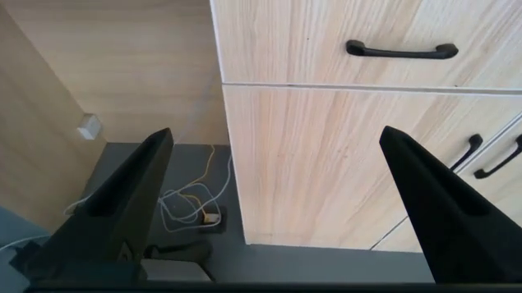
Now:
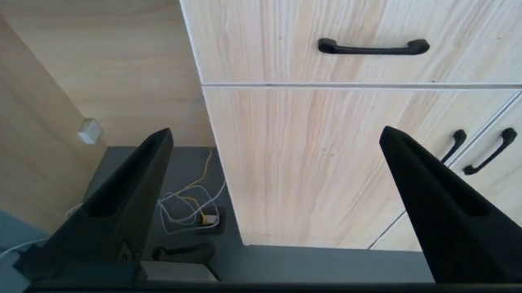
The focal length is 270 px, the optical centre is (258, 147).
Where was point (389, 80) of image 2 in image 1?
[412, 84]
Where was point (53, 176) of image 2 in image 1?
[52, 172]
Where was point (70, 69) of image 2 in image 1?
[72, 63]
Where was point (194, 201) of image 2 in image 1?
[195, 199]
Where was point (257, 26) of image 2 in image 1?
[286, 26]
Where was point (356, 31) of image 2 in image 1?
[385, 34]
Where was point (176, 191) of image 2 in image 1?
[177, 189]
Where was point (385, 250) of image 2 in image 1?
[388, 251]
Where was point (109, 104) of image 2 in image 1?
[111, 100]
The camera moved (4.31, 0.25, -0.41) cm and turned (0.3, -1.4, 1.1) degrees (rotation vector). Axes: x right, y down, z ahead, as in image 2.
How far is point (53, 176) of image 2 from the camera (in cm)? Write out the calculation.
In image 1: (52, 172)
Lens distortion: small
Without the rotation = (52, 172) rotated by (-0.3, 1.4, -1.1) degrees = (63, 177)
Parallax in x = 63 - 53 = 10 px
Pixels from centre = 63 - 258 = -195 px
Depth = (focal length · move right - pixels from centre · move ahead) / parallax = (270 · 4.31 - (-195) · (-0.41)) / 10 = (1163.7 - 79.95) / 10 = 1083.75 / 10 = 108.4 cm
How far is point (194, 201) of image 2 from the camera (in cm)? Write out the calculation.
In image 1: (195, 199)
Lens distortion: small
Without the rotation = (195, 199) rotated by (-0.3, 1.4, -1.1) degrees = (203, 201)
Parallax in x = 203 - 194 = 9 px, too small to triangulate
Depth ≈ 122.5 cm
